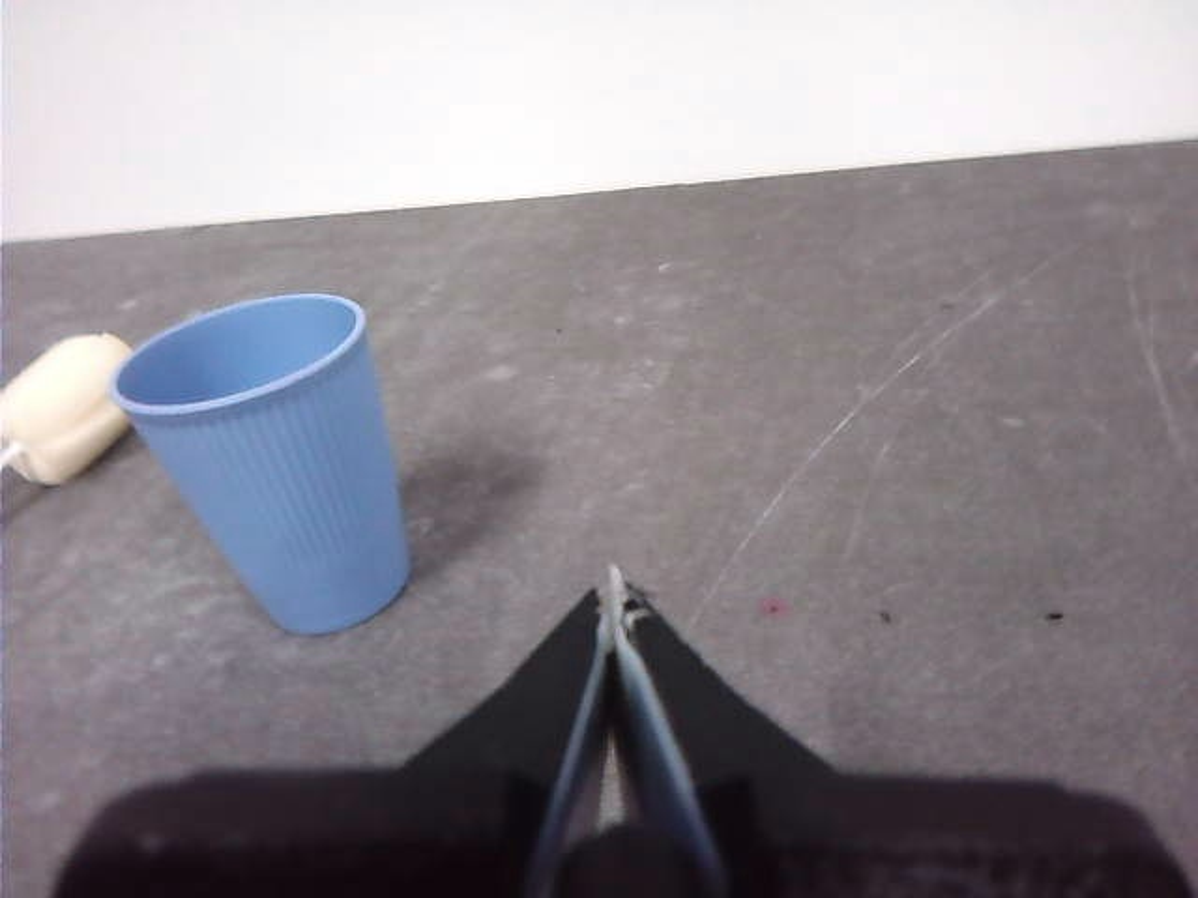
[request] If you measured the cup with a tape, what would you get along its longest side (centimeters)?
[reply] 12 cm.
